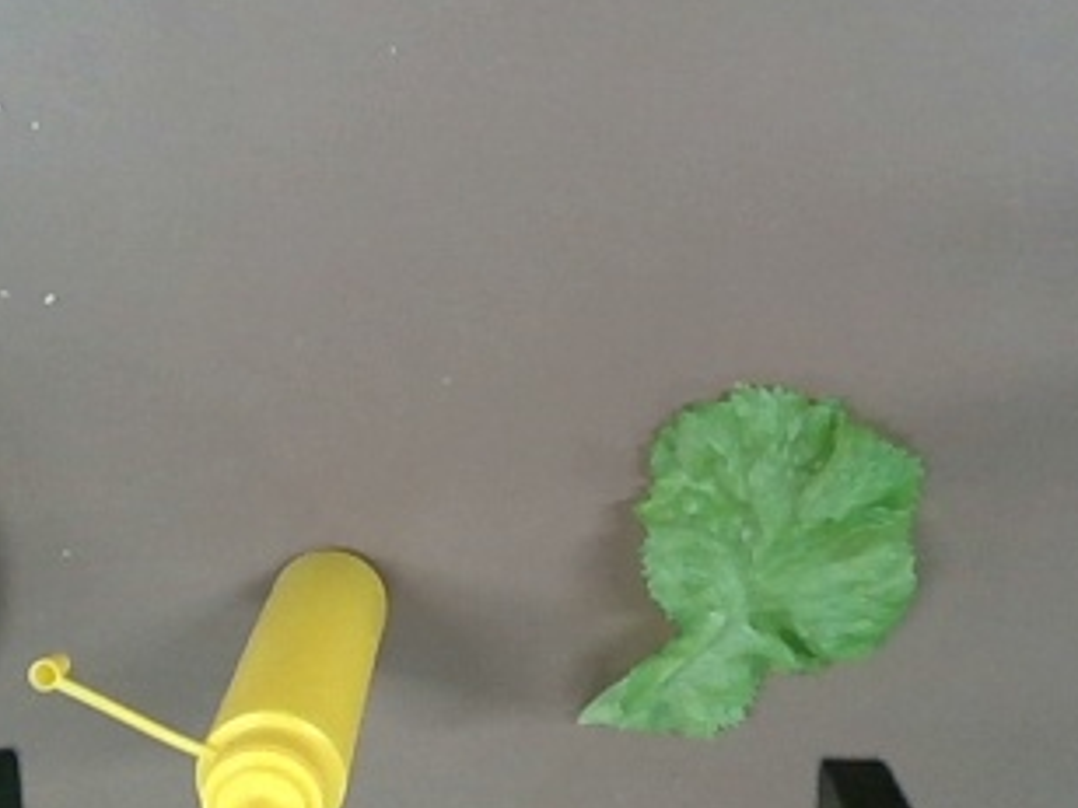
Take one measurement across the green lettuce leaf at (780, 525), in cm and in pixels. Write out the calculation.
True size: about 14.3 cm
Endpoints: (728, 729), (814, 397)
Apparent size = sqrt((814 - 728)^2 + (729 - 397)^2) = 343 px
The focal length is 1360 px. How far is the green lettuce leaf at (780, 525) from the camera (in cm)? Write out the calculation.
Distance = focal length * true size / apparent size = 1360 * 14.3 / 343 = 56.7 cm
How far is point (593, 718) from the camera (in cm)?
56.2
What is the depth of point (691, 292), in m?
0.530
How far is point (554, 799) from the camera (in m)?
0.575
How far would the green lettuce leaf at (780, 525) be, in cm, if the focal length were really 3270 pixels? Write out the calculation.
Distance = focal length * true size / apparent size = 3270 * 14.3 / 343 = 136.3 cm
